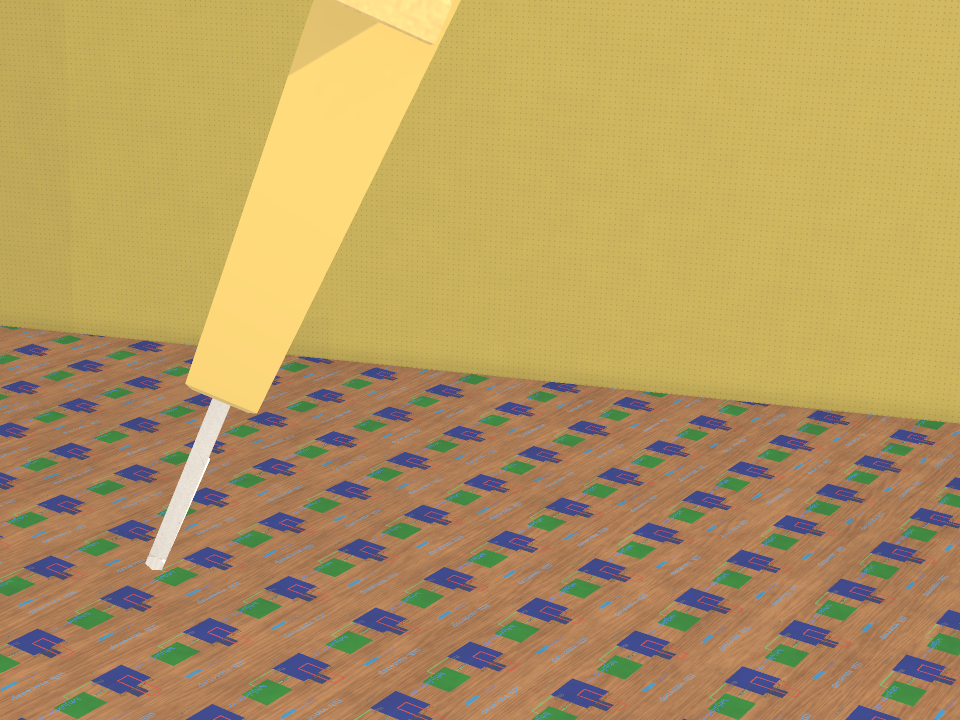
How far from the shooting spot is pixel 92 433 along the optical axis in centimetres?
333.5

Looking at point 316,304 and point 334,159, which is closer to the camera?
point 334,159

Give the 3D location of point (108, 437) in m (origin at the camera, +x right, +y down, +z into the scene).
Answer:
(-0.766, 0.160, 3.315)

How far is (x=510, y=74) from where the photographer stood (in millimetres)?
3502

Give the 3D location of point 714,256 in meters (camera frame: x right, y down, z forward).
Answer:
(0.512, -0.226, 3.514)

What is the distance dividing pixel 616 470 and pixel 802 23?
1002 mm

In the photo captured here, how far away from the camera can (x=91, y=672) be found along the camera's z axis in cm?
241.0

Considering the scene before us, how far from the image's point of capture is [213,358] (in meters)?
0.253

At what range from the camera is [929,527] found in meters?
2.970

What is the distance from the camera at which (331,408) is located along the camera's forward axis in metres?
3.503

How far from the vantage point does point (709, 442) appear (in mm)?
3356

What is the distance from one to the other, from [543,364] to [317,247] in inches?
136.07

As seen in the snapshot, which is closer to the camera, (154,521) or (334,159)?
(334,159)

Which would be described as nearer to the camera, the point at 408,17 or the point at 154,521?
the point at 408,17

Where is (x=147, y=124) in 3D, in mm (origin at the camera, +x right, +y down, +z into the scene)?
(-776, -549, 3752)

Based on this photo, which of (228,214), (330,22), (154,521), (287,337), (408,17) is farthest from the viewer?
(228,214)

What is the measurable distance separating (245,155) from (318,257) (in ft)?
11.626

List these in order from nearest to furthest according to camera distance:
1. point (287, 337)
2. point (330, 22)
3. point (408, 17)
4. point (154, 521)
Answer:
1. point (408, 17)
2. point (330, 22)
3. point (287, 337)
4. point (154, 521)

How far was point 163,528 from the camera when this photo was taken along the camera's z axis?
29.2cm

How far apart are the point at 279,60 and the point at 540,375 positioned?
3.042 feet

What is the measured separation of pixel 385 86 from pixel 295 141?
0.016 meters

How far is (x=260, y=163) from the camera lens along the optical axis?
23.1 cm

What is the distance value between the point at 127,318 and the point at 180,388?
40.4 cm
